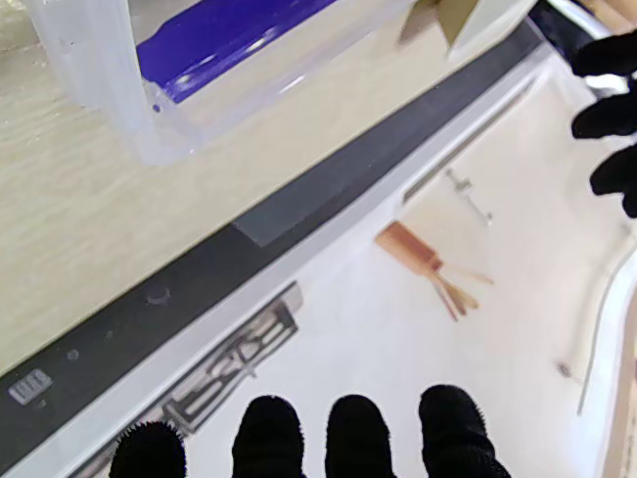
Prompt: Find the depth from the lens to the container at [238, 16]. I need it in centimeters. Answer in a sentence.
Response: The depth of the container at [238, 16] is 23.8 cm.

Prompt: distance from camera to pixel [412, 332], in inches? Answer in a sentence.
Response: Pixel [412, 332] lies at roughly 23.1 in from the camera.

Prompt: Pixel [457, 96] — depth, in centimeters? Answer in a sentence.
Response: The z-distance from the camera to pixel [457, 96] is 79.4 cm.

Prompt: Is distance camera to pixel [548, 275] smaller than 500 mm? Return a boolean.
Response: false

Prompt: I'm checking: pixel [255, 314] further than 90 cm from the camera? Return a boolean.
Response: false

